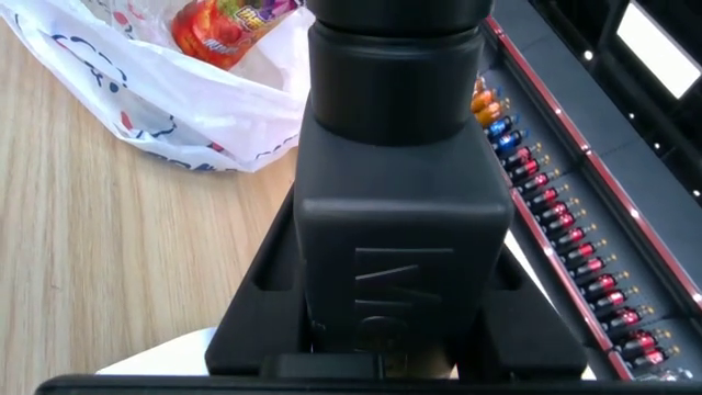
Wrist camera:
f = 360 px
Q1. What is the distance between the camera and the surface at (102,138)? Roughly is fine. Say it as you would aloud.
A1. Twenty centimetres

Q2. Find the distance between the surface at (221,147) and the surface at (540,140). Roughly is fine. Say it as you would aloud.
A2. One hundred eighty-six centimetres

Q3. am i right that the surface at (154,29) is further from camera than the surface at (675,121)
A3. No

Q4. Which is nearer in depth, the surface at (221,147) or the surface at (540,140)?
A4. The surface at (221,147)

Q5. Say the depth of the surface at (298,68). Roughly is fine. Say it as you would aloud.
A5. Forty-two centimetres

